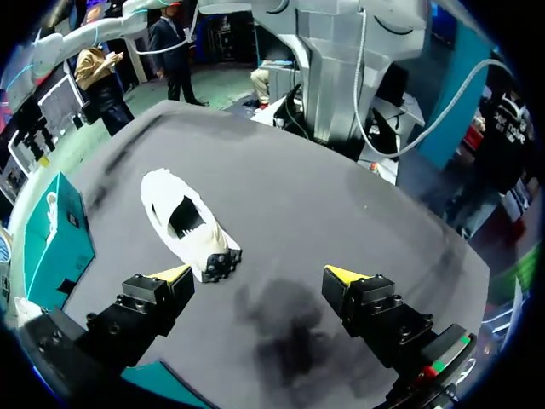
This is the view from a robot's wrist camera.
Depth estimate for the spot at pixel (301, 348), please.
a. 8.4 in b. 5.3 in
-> a
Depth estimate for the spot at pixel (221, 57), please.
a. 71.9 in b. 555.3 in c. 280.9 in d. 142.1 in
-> d
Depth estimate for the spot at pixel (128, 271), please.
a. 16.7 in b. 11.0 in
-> b
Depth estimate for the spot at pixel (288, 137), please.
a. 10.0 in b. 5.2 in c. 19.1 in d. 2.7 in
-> c
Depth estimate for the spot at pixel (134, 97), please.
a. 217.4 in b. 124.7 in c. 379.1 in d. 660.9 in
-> b
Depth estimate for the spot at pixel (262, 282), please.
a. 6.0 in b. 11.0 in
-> b
